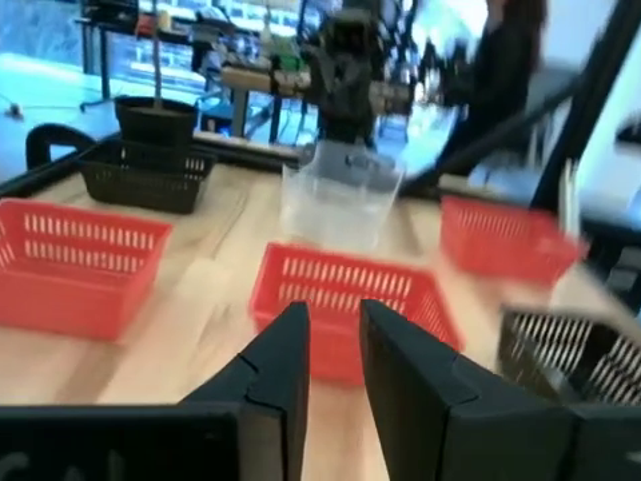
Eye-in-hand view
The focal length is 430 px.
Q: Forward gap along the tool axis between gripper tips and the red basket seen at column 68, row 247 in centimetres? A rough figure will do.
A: 27 cm
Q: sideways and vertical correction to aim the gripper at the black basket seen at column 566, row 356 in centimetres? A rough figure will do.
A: right 23 cm, down 17 cm
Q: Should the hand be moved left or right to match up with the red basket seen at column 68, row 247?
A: left
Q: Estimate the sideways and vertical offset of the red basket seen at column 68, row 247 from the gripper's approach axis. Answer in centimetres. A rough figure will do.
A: left 22 cm, down 8 cm
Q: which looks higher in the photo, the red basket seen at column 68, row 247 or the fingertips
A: the red basket seen at column 68, row 247
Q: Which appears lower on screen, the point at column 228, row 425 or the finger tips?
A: the point at column 228, row 425
